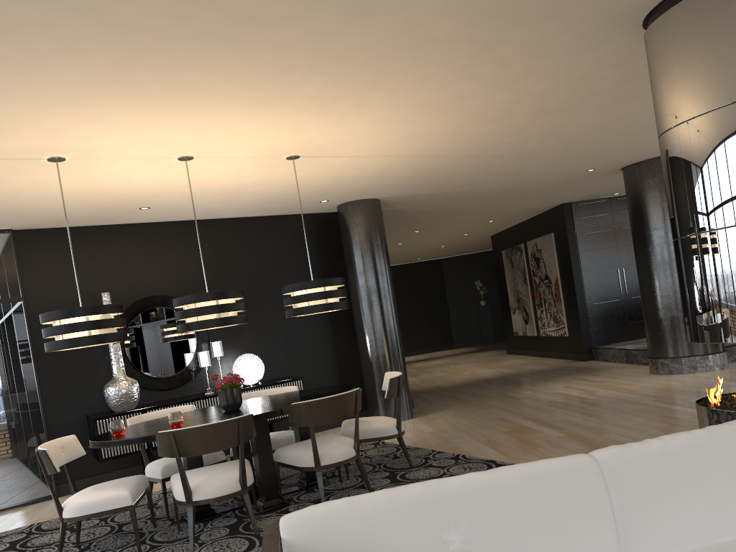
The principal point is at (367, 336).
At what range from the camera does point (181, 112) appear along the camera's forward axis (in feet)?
12.8

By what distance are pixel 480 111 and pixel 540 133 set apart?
119 cm

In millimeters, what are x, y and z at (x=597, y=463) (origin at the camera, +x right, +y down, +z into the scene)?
(689, 382, 1904)

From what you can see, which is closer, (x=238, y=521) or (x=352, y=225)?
(x=238, y=521)

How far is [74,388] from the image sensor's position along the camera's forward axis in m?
6.57

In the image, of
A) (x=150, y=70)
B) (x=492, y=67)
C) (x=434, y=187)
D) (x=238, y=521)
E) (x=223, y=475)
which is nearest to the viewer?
(x=150, y=70)

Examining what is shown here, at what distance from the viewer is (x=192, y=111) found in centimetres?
390

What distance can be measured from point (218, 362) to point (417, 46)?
4.75 metres

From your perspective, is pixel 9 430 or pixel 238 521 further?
pixel 9 430

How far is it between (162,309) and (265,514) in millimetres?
3291

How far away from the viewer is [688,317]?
11.8ft

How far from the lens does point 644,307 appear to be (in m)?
8.32

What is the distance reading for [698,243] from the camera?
133 inches

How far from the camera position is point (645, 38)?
3.62 metres

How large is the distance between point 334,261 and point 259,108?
4.16m

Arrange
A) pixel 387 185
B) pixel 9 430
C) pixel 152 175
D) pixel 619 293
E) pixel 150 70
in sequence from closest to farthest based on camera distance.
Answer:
pixel 150 70
pixel 152 175
pixel 9 430
pixel 387 185
pixel 619 293

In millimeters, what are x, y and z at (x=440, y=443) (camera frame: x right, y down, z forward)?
(700, 1038, 6151)

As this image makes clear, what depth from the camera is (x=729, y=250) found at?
323 cm

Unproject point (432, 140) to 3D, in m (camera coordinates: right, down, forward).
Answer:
(0.55, -1.69, 5.46)

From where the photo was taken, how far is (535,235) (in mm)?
12126

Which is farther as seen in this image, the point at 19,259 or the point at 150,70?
the point at 19,259

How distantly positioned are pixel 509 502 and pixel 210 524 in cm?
328

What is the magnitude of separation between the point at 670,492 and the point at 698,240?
2.00m
